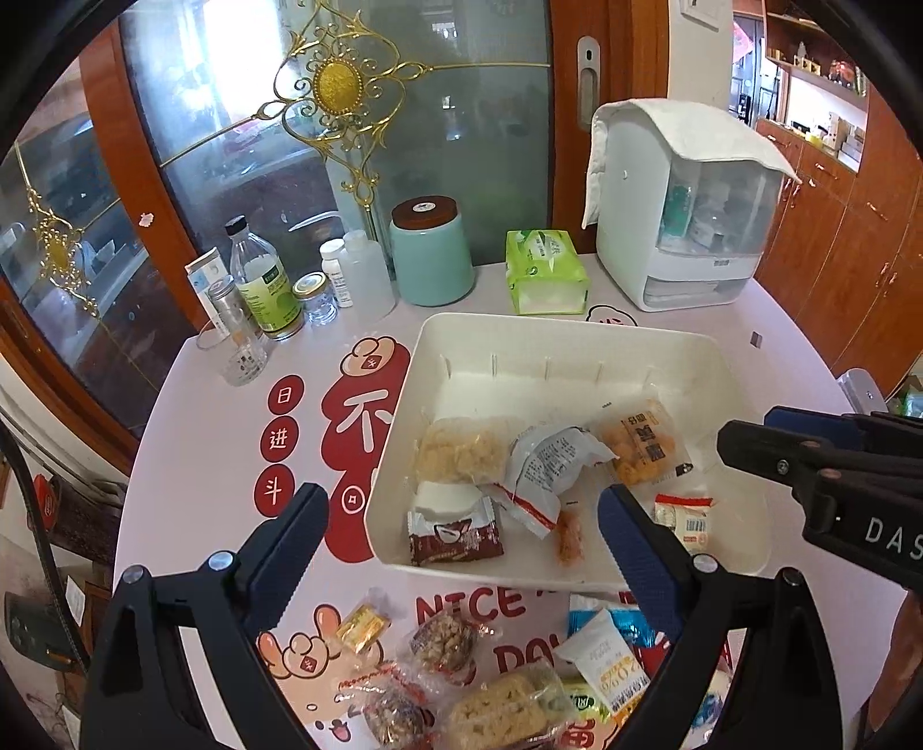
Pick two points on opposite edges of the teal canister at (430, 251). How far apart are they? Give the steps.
Real size ~ 10.4 cm
Opposite edges: (393, 261), (468, 242)
Size in the image = sqrt((468 - 393)**2 + (261 - 242)**2) = 77 px
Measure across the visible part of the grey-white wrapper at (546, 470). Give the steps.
Real size ~ 6.2 cm
Opposite edges: (513, 442), (568, 489)
Size in the image = sqrt((568 - 513)**2 + (489 - 442)**2) = 72 px
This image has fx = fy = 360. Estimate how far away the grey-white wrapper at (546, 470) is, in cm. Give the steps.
Depth = focal length * real size / size in the image = 360 * 6.2 / 72 = 31.0 cm
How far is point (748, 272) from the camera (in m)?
0.384
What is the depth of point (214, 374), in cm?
47.3
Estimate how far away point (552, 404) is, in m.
0.379
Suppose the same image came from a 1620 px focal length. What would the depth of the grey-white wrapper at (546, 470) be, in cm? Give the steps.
Depth = focal length * real size / size in the image = 1620 * 6.2 / 72 = 139.5 cm
